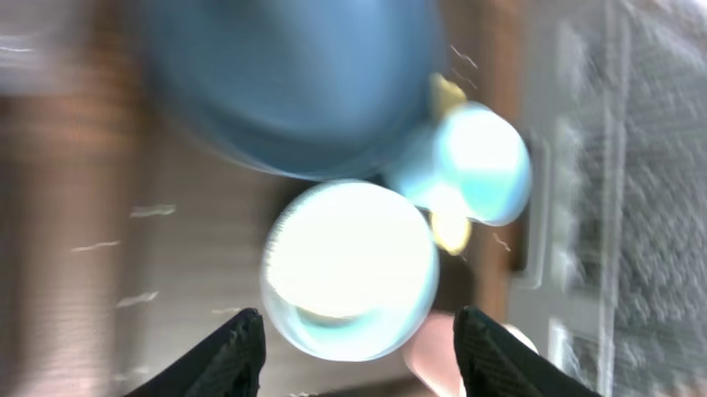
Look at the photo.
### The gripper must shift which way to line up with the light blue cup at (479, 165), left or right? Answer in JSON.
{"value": "right"}

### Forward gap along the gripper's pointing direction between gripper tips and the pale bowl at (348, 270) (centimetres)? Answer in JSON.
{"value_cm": 15.8}

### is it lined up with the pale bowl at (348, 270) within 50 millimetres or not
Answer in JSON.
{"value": false}

